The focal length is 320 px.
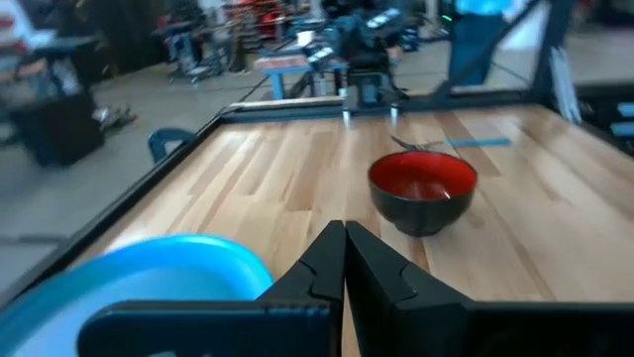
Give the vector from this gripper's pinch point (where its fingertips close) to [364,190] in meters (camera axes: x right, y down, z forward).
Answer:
(0.049, -0.007, 0.320)

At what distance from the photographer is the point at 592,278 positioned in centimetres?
26.9

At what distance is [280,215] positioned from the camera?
40.3cm

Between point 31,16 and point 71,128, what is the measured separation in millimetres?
1420

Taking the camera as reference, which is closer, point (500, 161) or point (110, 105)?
point (500, 161)

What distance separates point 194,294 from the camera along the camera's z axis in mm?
304

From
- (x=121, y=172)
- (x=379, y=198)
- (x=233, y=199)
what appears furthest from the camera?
(x=121, y=172)

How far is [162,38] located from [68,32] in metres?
1.110

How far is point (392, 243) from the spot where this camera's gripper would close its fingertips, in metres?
0.238

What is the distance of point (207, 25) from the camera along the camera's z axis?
4.128 meters

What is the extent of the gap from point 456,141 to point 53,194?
2.651 metres

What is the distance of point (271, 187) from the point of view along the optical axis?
46.9 centimetres

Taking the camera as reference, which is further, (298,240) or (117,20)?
(117,20)

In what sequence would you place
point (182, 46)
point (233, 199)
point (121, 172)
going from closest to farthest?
point (233, 199) → point (121, 172) → point (182, 46)

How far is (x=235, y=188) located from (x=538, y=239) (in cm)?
38.4

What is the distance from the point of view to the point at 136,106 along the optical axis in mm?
3952

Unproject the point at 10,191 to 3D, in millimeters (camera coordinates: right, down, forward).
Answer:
(-2244, 75, 2304)

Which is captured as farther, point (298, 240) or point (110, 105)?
point (110, 105)

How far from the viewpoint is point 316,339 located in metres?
0.036

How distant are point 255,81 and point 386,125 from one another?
385.7cm

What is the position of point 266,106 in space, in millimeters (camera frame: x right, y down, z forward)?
(-133, -190, 813)

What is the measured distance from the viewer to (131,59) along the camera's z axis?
4035mm

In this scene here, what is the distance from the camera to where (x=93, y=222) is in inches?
16.09

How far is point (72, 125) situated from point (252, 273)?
3050mm

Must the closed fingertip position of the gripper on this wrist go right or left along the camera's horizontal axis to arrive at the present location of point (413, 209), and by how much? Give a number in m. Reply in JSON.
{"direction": "right", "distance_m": 0.079}

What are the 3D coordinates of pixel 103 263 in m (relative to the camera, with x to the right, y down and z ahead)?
(-0.224, 0.085, 0.329)

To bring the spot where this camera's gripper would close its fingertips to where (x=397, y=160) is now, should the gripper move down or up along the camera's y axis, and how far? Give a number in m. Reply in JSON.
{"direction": "up", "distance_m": 0.044}
